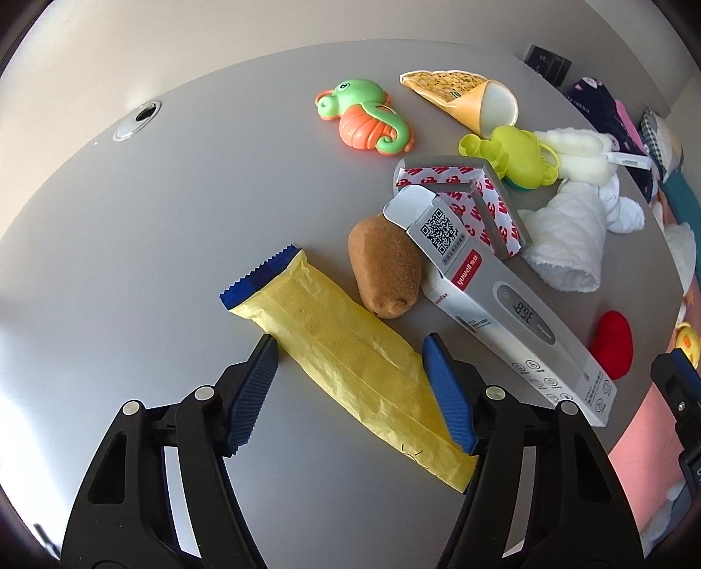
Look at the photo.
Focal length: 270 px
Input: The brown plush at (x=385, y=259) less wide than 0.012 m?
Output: No.
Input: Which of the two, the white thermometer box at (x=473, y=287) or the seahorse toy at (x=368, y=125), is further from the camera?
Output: The seahorse toy.
